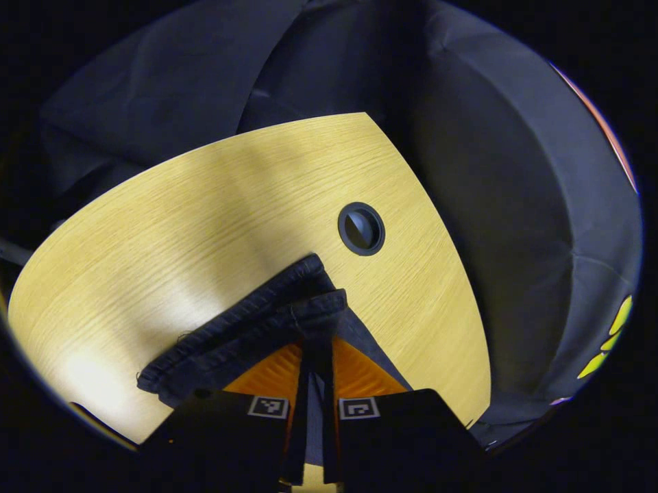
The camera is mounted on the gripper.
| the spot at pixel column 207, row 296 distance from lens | 5 inches |
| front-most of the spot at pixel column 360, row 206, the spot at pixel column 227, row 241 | The spot at pixel column 227, row 241 |
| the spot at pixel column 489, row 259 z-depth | 10 inches |
